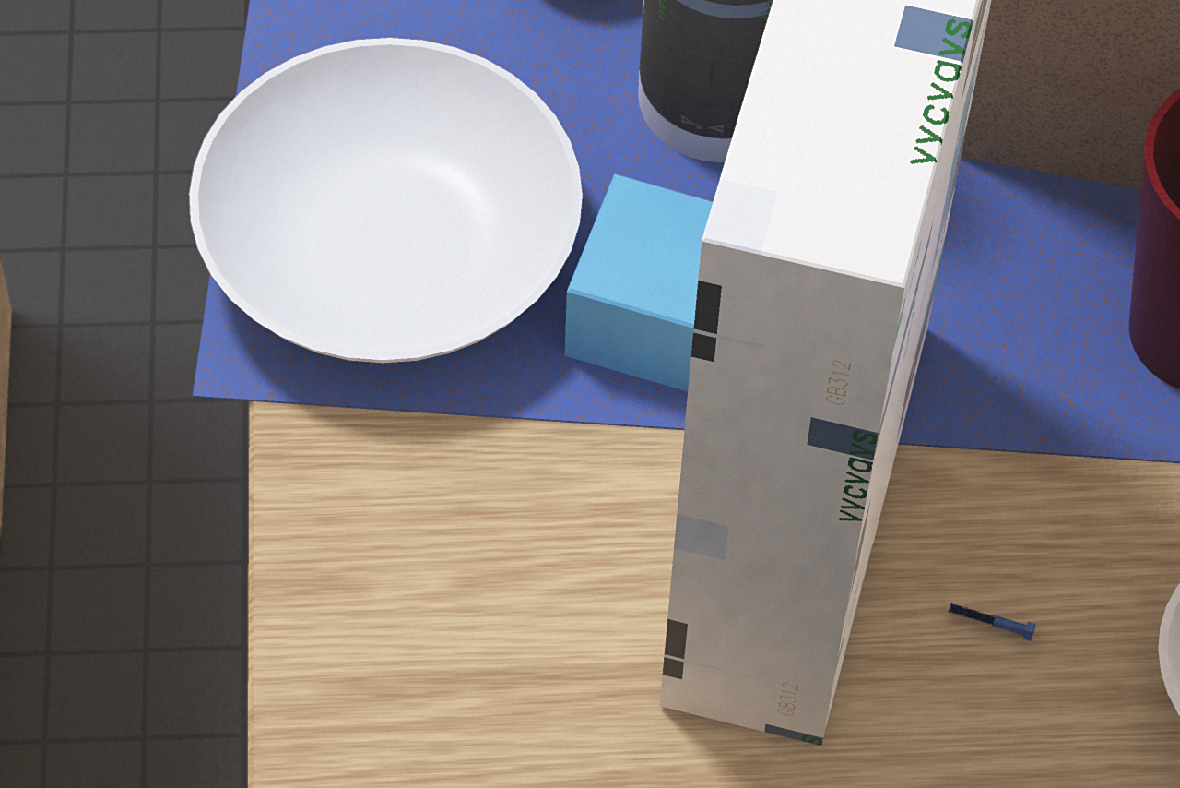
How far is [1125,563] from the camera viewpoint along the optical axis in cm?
121.9

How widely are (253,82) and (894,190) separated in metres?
0.384

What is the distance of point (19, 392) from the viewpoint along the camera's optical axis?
6.595 ft

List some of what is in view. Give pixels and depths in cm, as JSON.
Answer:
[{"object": "bolt", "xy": [996, 621], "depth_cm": 120.0}, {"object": "block", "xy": [639, 283], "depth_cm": 122.2}]

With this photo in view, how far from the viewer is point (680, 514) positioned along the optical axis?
1.073 metres

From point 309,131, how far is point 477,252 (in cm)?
7.8

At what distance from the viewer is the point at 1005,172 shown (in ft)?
4.280

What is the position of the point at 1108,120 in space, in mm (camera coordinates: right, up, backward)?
(188, 99, -1271)

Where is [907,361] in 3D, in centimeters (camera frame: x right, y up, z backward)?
(10.1, 1.0, -112.1)

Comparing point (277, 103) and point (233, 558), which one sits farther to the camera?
point (233, 558)

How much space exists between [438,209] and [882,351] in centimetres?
34.8

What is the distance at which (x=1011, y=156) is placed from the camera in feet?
4.269

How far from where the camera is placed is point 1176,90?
3.913 ft

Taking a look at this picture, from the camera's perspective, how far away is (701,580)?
110.4 centimetres

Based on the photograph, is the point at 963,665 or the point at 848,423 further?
the point at 963,665

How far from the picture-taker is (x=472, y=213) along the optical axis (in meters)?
1.284

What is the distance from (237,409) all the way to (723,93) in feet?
2.591

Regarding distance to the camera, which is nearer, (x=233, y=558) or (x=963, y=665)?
(x=963, y=665)
